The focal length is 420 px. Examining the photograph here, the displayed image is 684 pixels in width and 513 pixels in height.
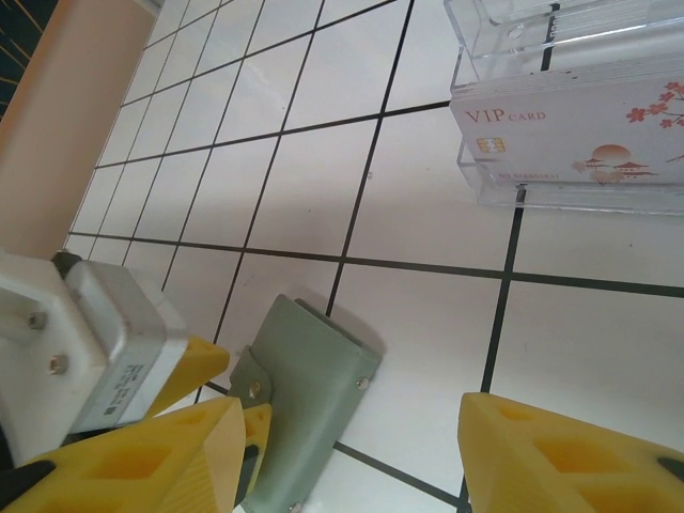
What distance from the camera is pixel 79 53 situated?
61.9 centimetres

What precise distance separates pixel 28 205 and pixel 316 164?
0.50 meters

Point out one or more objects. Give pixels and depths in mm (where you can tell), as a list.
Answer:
- VIP card (568, 134): 161 mm
- clear plastic tray (481, 182)

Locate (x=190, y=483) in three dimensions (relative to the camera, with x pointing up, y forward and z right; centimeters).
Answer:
(-3.4, 6.5, -2.3)

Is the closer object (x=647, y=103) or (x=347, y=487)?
(x=647, y=103)

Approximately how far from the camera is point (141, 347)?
0.12 meters

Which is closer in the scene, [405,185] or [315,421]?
[315,421]

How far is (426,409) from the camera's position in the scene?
7.70 inches

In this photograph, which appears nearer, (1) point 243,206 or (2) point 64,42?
(1) point 243,206

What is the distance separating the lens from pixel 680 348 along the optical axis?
0.15 metres

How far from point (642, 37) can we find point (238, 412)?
8.97 inches

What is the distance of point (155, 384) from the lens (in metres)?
0.14

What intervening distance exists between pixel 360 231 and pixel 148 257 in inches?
10.18

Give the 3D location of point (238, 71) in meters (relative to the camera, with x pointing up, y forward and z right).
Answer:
(0.191, 0.422, -0.103)

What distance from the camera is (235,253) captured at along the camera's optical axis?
0.33 meters

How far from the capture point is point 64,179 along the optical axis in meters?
0.60

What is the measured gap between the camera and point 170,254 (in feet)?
1.28

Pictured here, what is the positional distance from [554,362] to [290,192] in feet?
0.68
